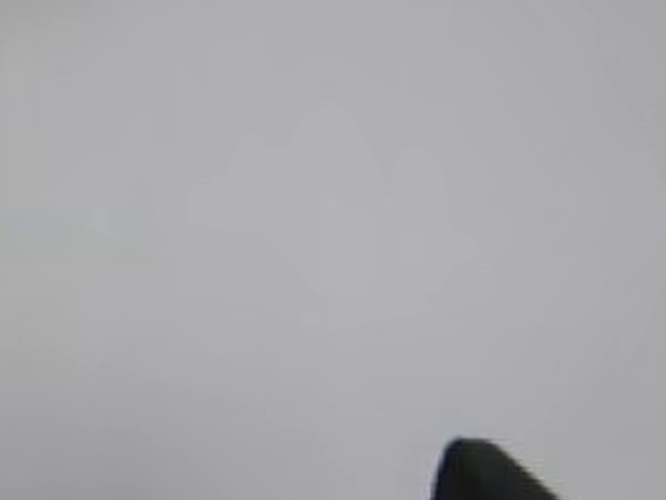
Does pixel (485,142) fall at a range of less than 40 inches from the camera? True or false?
True
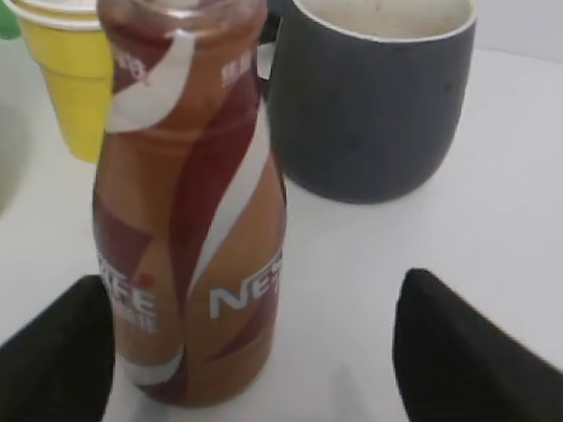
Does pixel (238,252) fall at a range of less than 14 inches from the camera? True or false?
True
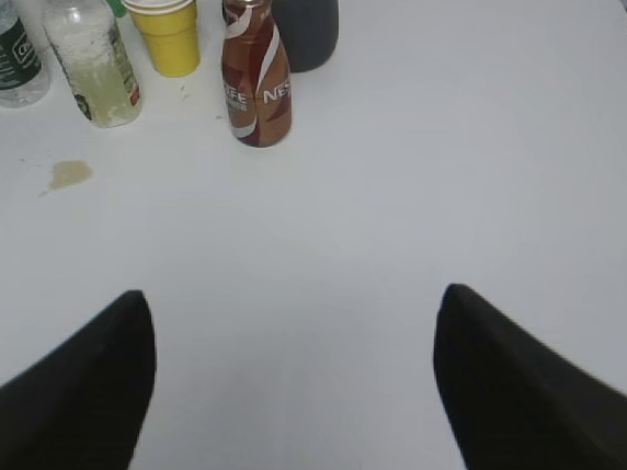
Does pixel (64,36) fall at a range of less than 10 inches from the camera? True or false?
False
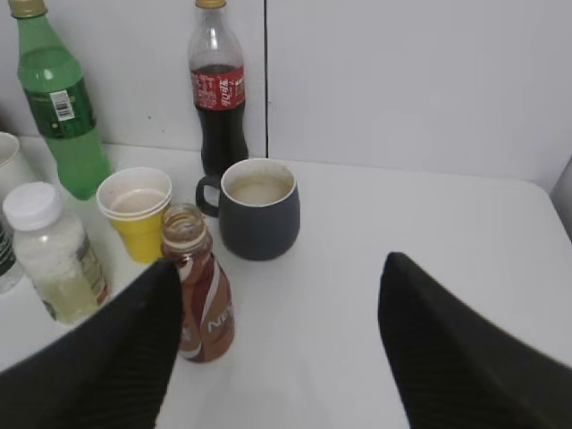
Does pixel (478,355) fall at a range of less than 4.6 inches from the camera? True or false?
True
